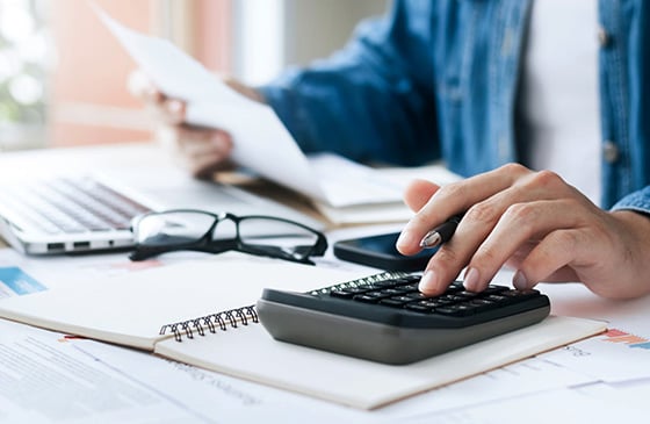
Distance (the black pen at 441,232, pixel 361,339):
14.1 centimetres
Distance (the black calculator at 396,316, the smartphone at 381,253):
26.3 centimetres
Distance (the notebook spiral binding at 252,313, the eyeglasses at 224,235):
23.4 centimetres
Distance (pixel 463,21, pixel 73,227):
63.8 centimetres
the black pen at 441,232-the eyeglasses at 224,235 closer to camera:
the black pen
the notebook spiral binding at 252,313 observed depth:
94.3 centimetres
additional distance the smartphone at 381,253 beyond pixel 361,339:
25.6 centimetres
